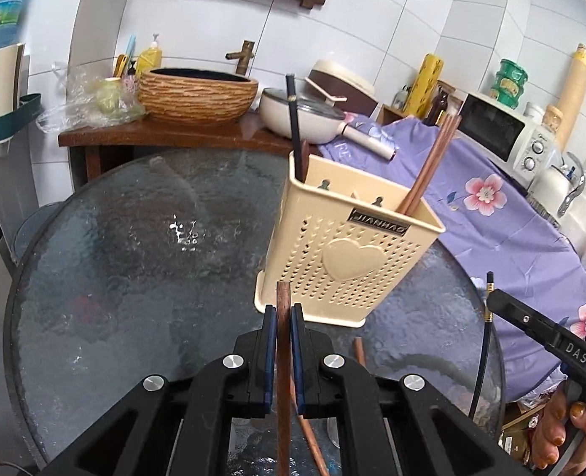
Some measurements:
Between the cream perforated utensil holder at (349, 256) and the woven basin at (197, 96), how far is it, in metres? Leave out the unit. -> 0.595
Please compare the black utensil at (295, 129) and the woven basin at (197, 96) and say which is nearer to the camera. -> black utensil
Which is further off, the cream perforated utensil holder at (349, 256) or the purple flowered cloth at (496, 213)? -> purple flowered cloth
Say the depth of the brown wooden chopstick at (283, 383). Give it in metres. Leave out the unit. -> 0.108
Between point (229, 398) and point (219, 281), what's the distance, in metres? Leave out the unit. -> 0.230
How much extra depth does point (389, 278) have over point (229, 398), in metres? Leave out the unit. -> 0.171
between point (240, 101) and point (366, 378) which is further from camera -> point (240, 101)
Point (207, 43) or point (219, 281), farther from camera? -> point (207, 43)
